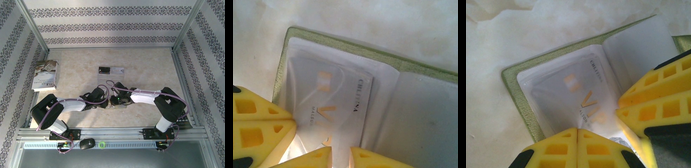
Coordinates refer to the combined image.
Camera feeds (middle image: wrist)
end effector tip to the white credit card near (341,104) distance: 0.029 metres
